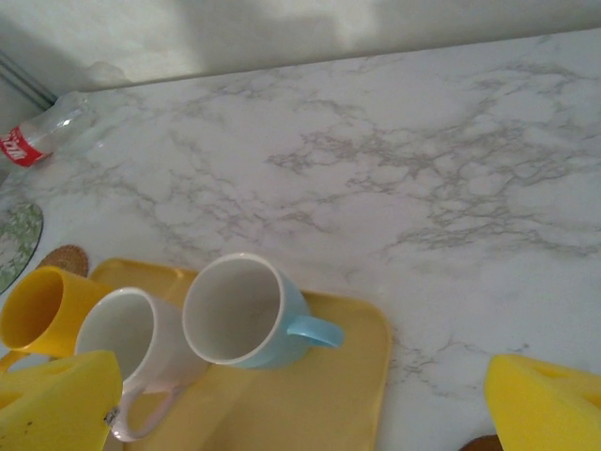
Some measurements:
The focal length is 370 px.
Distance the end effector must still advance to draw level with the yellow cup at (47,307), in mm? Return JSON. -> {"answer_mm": 244}
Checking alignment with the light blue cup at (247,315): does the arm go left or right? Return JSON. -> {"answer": "left"}
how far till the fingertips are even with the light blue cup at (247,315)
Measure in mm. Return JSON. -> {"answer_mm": 211}
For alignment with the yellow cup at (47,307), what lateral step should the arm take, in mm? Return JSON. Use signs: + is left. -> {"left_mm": 270}
